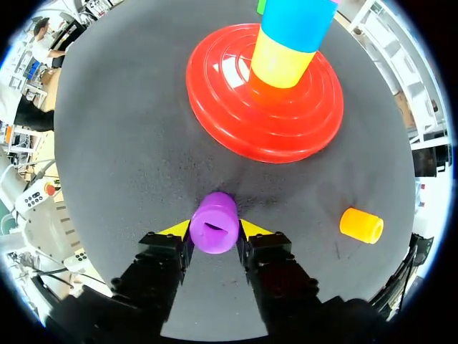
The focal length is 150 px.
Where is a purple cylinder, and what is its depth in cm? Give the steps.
Pixel: (214, 223)
Edge pixels: (189, 223), (240, 223)
Apparent size = 240 − 189 = 51 px
True size ≈ 3.0 cm
Distance from the camera = focal length × true size ÷ apparent size = 150 × 3.0 ÷ 51 = 8.8 cm
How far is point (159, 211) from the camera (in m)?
0.136
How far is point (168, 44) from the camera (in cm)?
14.4
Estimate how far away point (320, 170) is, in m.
0.128
